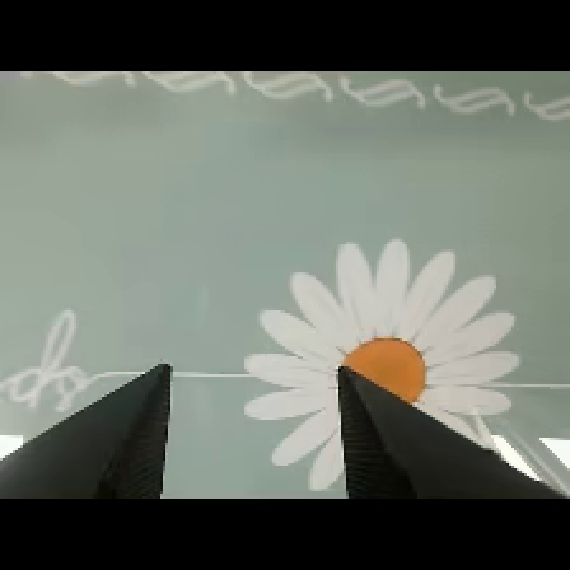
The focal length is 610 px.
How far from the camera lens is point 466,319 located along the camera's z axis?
10.07 inches

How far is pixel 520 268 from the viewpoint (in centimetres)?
25.1

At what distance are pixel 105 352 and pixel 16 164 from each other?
0.079m

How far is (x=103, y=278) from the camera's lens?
0.236 m

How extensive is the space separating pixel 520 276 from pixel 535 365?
0.043 metres

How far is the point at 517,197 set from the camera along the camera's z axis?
24.1cm

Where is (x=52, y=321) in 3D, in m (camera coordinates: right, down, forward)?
(-0.084, 0.011, 0.240)

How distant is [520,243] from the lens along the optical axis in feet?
0.810

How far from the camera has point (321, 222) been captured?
0.777 ft

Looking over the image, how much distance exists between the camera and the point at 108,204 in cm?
22.7

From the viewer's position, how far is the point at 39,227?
0.747 feet

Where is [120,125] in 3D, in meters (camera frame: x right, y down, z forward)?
(-0.052, -0.060, 0.218)

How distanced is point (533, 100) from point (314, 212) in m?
0.091

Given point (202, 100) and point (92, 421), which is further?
point (202, 100)

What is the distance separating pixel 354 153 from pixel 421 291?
0.063 meters

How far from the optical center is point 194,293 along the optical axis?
24.2cm

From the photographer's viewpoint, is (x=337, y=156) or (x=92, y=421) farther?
(x=337, y=156)

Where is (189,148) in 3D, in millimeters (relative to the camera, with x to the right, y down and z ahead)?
(-28, -53, 223)

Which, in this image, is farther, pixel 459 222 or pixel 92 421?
pixel 459 222

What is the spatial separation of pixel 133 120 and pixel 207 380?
106 mm

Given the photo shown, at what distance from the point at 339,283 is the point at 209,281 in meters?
0.052
